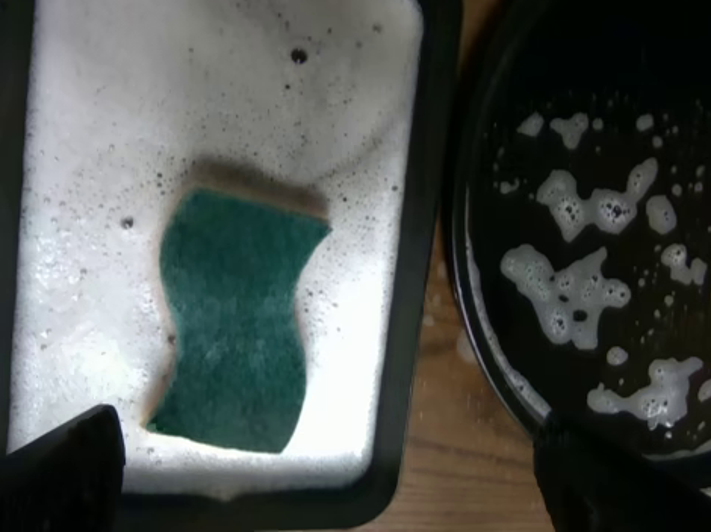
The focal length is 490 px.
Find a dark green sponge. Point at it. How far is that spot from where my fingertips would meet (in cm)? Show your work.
Where the fingertips would meet: at (326, 434), depth ≈ 9.5 cm
Dark green sponge: at (238, 244), depth ≈ 22.1 cm
Ahead = object depth - fingertip depth = 22.1 - 9.5 = 12.6 cm
Right of the fingertips ≈ -4.1 cm
Down from the fingertips ≈ -4.1 cm
Total distance = √(ahead² + right² + down²) = √(12.6² + (-4.1)² + (-4.1)²) = 13.9 cm
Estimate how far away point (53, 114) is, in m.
0.207
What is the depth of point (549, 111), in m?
0.269
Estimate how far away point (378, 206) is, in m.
0.248
